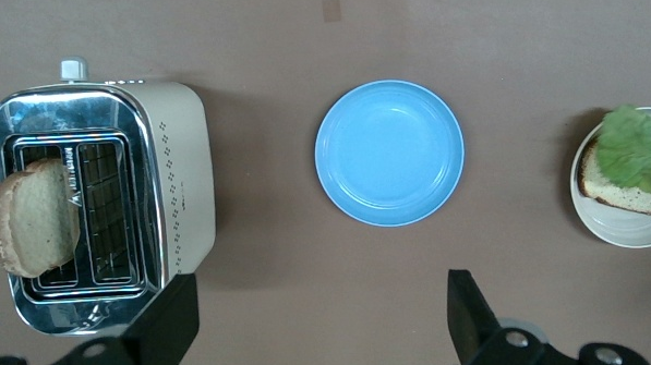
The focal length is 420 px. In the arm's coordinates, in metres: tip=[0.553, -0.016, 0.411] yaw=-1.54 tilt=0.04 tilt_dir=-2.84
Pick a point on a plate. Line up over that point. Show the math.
Plate: at (388, 146)
Where the gripper would land: (342, 129)
Offset right in the picture ≈ 0.063 m
Offset up in the picture ≈ -0.025 m
Picture right, in the arm's axes = (cos(yaw), sin(yaw)) = (cos(-1.54), sin(-1.54)) = (0.031, -1.000)
Picture up, in the arm's axes = (-sin(yaw), cos(yaw)) = (1.000, 0.031)
Move = offset right · picture right + offset up · picture up = 0.063 · (0.031, -1.000) + (-0.025) · (1.000, 0.031) = (-0.023, -0.064) m
Target = tip + move = (0.553, -0.016) + (-0.023, -0.064) = (0.530, -0.080) m
Length of the move = √((-0.023)² + (-0.064)²) = 0.068 m
Lined up before the move (within 0.02 m)? 0.068 ≥ 0.02, so no
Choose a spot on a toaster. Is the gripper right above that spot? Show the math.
Toaster: at (129, 138)
Where the gripper would land: (342, 129)
Offset right in the picture ≈ -0.196 m
Offset up in the picture ≈ 0.022 m, after correcting for the viewing angle (in raw pixels, the point is below the landing spot)
Picture right, in the arm's axes = (cos(yaw), sin(yaw)) = (cos(-1.54), sin(-1.54)) = (0.031, -1.000)
Picture up, in the arm's axes = (-sin(yaw), cos(yaw)) = (1.000, 0.031)
Move = offset right · picture right + offset up · picture up = -0.196 · (0.031, -1.000) + 0.022 · (1.000, 0.031) = (0.016, 0.197) m
Target = tip + move = (0.553, -0.016) + (0.016, 0.197) = (0.569, 0.181) m
Length of the move = √(0.016² + 0.197²) = 0.198 m
Lined up (within 0.02 m)? 0.198 ≥ 0.02, so no
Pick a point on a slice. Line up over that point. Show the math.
Slice: at (39, 220)
Where the gripper would land: (342, 129)
Offset right in the picture ≈ -0.276 m
Offset up in the picture ≈ -0.050 m
Picture right, in the arm's axes = (cos(yaw), sin(yaw)) = (cos(-1.54), sin(-1.54)) = (0.031, -1.000)
Picture up, in the arm's axes = (-sin(yaw), cos(yaw)) = (1.000, 0.031)
Move = offset right · picture right + offset up · picture up = -0.276 · (0.031, -1.000) + (-0.050) · (1.000, 0.031) = (-0.059, 0.274) m
Target = tip + move = (0.553, -0.016) + (-0.059, 0.274) = (0.494, 0.258) m
Length of the move = √((-0.059)² + 0.274²) = 0.280 m
Lined up before the move (within 0.02 m)? 0.280 ≥ 0.02, so no
